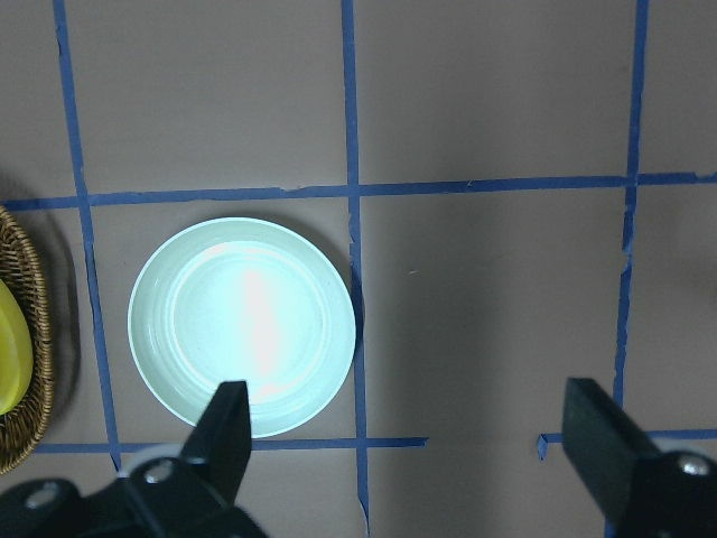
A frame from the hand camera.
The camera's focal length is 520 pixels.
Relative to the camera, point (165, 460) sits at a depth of 10.4 centimetres.
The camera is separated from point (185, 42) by 42.7 centimetres.
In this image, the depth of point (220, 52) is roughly 42.9 centimetres.
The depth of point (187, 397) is 47.5 centimetres.
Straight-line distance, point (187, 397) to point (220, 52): 30.1 centimetres.
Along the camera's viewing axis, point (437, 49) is 42.5 centimetres out.
